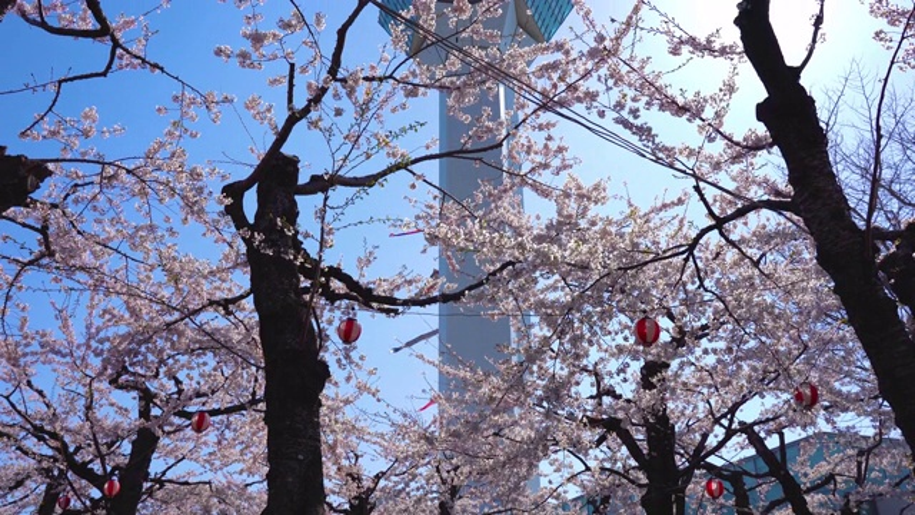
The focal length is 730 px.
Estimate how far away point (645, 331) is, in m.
5.383
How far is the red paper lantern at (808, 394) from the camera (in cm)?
564.5
